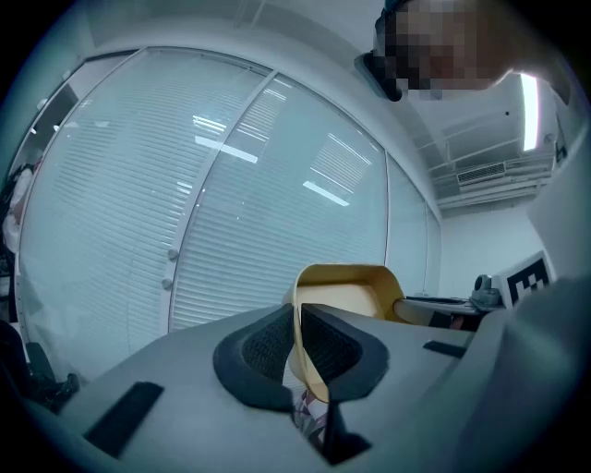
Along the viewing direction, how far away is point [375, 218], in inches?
33in or so.
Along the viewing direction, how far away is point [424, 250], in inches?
50in or so.
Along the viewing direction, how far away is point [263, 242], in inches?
20in or so.
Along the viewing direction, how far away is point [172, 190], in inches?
14in or so.
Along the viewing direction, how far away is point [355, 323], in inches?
3in or so.
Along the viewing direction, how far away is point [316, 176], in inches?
26in or so.
